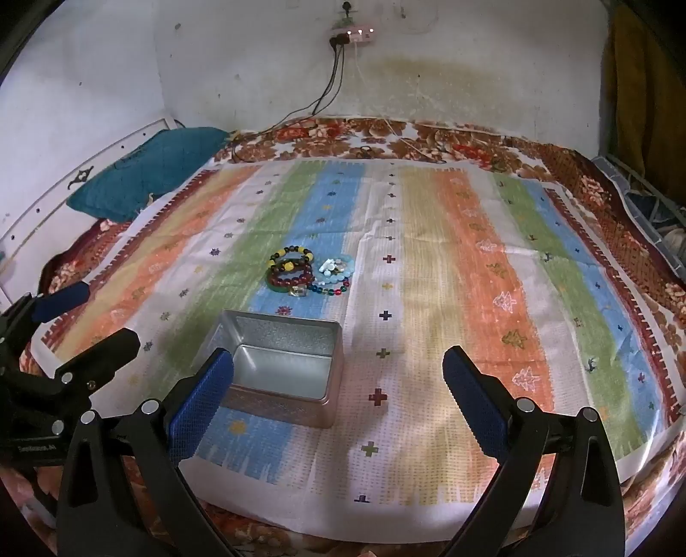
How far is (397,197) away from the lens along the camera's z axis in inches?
22.81

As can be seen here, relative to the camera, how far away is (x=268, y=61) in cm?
77.9

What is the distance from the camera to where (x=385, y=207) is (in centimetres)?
54.9

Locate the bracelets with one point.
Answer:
(307,275)

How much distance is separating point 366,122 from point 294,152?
318 millimetres

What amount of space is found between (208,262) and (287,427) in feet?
1.124

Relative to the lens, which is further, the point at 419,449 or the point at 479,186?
the point at 479,186

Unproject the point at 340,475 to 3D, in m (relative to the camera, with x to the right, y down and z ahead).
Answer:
(-0.002, 0.183, 0.198)

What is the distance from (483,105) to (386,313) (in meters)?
0.983

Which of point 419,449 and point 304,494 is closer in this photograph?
point 304,494

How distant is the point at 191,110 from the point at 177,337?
4.070 feet

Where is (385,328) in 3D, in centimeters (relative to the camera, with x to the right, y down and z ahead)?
(5.6, 6.2, 33.2)

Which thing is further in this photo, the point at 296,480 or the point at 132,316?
the point at 132,316

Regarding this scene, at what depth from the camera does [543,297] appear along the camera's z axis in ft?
1.141

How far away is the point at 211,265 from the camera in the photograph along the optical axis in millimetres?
445

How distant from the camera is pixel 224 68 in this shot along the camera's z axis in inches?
31.64

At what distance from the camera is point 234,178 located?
2.445ft

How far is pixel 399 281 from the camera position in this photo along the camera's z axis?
0.393 meters
